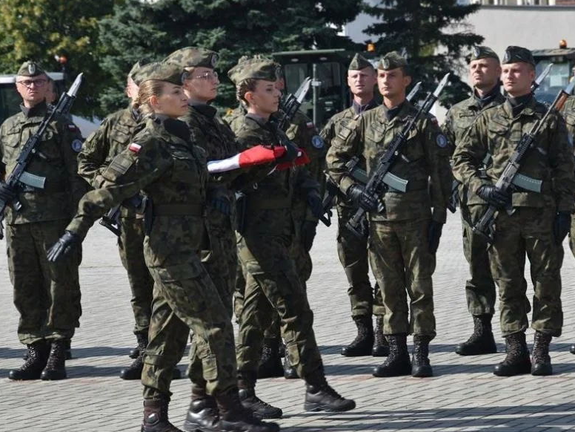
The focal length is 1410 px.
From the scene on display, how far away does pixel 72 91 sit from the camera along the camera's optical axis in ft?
33.2

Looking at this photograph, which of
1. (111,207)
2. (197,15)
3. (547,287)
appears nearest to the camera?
(111,207)

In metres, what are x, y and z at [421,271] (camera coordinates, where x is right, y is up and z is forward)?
(0.89, -0.37, 9.32)

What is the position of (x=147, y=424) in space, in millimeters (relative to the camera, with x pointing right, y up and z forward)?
(-748, -1112, 7480)

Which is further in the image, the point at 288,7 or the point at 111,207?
the point at 288,7

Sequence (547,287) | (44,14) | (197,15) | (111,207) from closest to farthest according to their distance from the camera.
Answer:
(111,207)
(547,287)
(197,15)
(44,14)

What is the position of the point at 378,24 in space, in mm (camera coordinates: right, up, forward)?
(2910, 6140, 45123)

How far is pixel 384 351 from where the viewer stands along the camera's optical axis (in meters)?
10.4

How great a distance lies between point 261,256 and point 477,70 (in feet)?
9.70

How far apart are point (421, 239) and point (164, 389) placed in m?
2.51

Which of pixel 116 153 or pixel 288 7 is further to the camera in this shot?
pixel 288 7

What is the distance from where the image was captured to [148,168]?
7.17 m

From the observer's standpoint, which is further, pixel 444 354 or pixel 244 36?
pixel 244 36

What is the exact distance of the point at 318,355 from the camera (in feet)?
27.1

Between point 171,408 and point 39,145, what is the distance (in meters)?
2.39

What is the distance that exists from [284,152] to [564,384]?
98.5 inches

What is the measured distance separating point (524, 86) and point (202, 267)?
305 centimetres

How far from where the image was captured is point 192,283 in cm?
730

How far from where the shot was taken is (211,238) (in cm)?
760

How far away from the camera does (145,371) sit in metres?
7.52

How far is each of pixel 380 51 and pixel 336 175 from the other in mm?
33773

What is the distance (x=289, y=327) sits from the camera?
816cm

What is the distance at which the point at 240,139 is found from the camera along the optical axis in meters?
8.21
